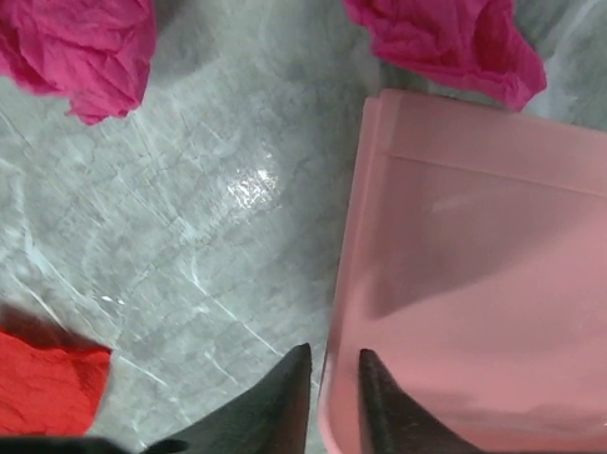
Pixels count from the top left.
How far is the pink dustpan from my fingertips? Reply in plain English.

About 0.070 m.

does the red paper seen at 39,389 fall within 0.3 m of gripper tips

yes

